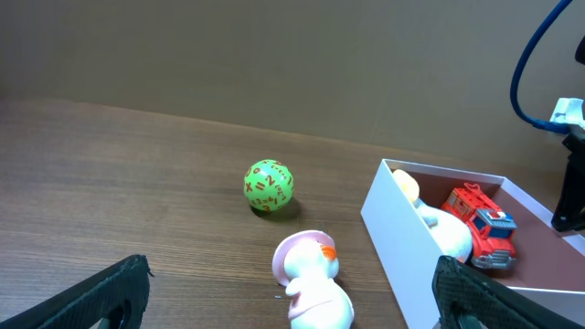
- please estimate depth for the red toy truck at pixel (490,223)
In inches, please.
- Somewhere near 13.6 inches.
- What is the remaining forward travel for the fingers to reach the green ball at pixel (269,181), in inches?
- About 9.3 inches.
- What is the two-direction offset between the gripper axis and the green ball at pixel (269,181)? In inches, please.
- In the gripper's own frame, pointing the fingers straight at the green ball at pixel (269,181) calls for a shift of 1.1 inches to the left and 3.9 inches down.
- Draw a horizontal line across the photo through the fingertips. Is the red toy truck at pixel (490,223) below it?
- No.
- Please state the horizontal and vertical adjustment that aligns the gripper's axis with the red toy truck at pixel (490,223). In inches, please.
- Shift 9.1 inches to the right and 5.6 inches down.
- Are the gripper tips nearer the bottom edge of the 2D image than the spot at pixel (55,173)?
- Yes.
